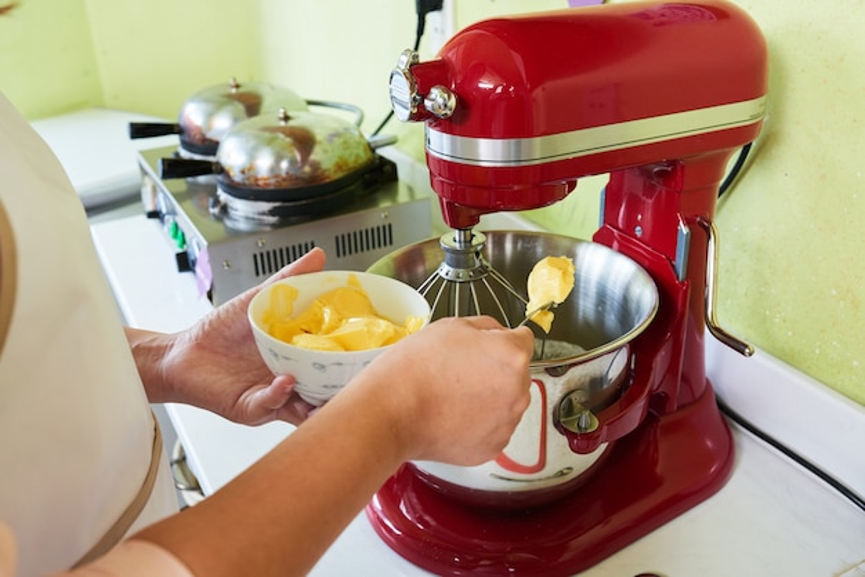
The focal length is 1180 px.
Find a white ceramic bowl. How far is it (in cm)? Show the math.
Position in the image: (330, 363)
Edges: (267, 365), (411, 287)
Apparent span = sqrt((411 - 267)**2 + (365 - 287)**2) = 164 px
Actual span ~ 11.8 cm
Distance = focal length * actual span / apparent span = 1180 * 11.8 / 164 = 84.9 cm
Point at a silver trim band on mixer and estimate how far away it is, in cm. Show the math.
Position in the image: (592, 137)
Edges: (431, 153), (763, 115)
Apparent span = sqrt((763 - 431)**2 + (153 - 115)**2) = 334 px
Actual span ~ 23.9 cm
Distance = focal length * actual span / apparent span = 1180 * 23.9 / 334 = 84.4 cm
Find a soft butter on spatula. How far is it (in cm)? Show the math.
Position in the image: (549, 289)
Edges: (535, 323), (560, 257)
Apparent span = sqrt((560 - 535)**2 + (323 - 257)**2) = 71 px
Actual span ~ 5.5 cm
Distance = focal length * actual span / apparent span = 1180 * 5.5 / 71 = 91.4 cm
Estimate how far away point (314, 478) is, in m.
0.69
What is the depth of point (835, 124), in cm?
92.5
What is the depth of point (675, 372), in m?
0.95
